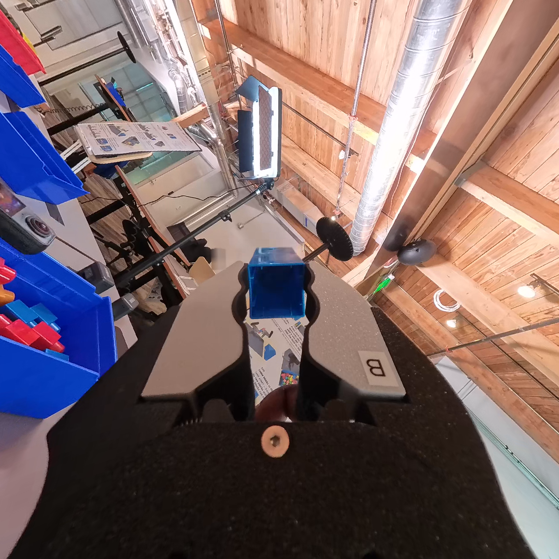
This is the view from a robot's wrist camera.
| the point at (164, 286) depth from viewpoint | 2.1 m |
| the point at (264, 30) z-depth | 3.3 m |
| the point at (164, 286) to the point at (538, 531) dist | 5.9 m |
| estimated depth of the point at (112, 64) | 4.6 m |
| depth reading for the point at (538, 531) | 3.2 m |
